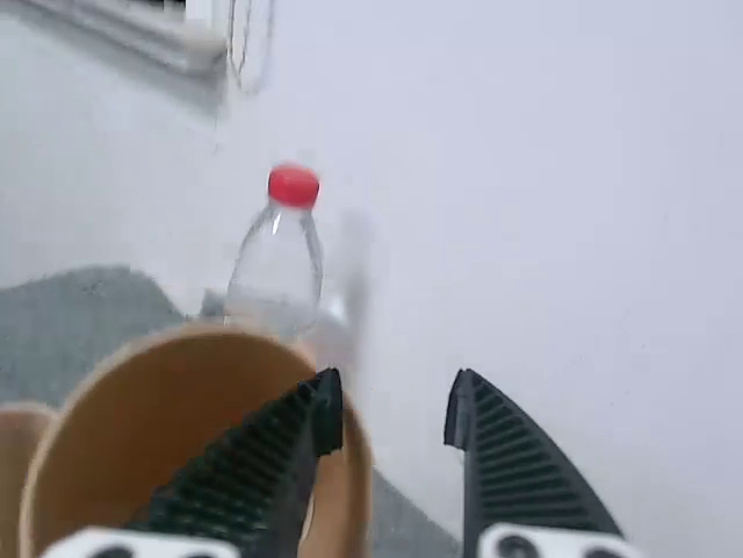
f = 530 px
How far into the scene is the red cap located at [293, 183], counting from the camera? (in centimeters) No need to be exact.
That's 31 centimeters.

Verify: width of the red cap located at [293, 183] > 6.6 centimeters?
no

